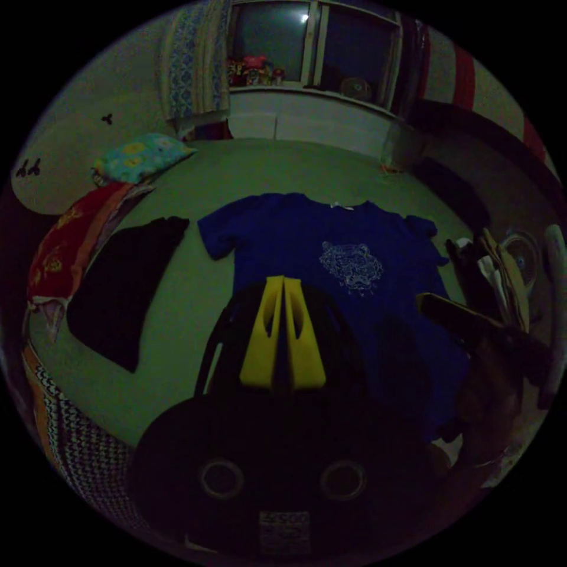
**Which one's further back, pixel (409,287) or pixel (416,180)?**
Pixel (416,180).

**Which one's further back, pixel (281,158) or pixel (377,370)?**
Pixel (281,158).

**Which one's further back, pixel (418,330) or pixel (416,290)?**
Pixel (416,290).

**Tell me the distance between pixel (377,370) and pixel (418,330). I need it in millimeters.**
116 mm.

**camera to pixel (222,162) distance pls
I need it in millimeters.**
577 mm.

**what is distance between pixel (281,158) and pixel (416,290)
I need it in millimeters.**
734 mm.

**What's the as-the-crow-flies distance from pixel (409,287) to pixel (222,162)? I need it in millimeters.**
816 mm.

